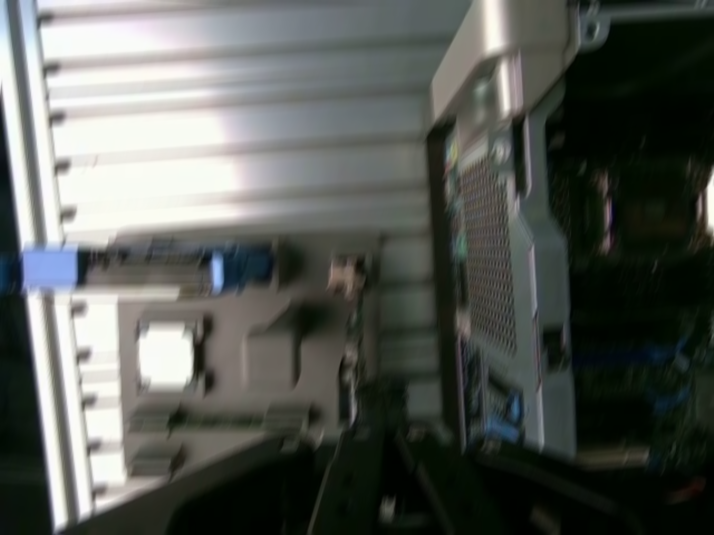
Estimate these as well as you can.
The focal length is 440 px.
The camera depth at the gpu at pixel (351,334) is 297 millimetres.
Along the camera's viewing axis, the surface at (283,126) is 363 millimetres out.
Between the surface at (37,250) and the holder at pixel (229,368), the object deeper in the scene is the holder at pixel (229,368).
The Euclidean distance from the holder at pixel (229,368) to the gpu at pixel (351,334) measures 130 millimetres.
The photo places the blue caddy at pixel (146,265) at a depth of 214 millimetres.
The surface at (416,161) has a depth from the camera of 365 millimetres.
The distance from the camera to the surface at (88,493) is 379 millimetres.
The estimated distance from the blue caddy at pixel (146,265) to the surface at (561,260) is 198 millimetres.
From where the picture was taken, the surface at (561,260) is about 202 millimetres away.
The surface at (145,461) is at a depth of 349 millimetres.
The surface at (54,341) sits 370 millimetres from the camera.
